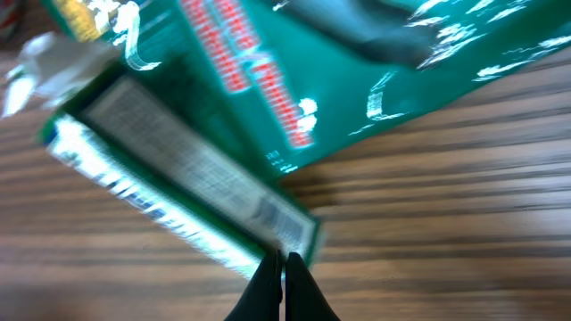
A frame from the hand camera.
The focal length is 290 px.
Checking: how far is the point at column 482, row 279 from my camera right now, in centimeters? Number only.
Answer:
13.1
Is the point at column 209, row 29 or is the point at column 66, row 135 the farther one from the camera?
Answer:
point at column 209, row 29
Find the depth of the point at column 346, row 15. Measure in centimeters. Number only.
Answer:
8.8
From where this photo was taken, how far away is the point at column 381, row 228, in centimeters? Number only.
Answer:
13.0
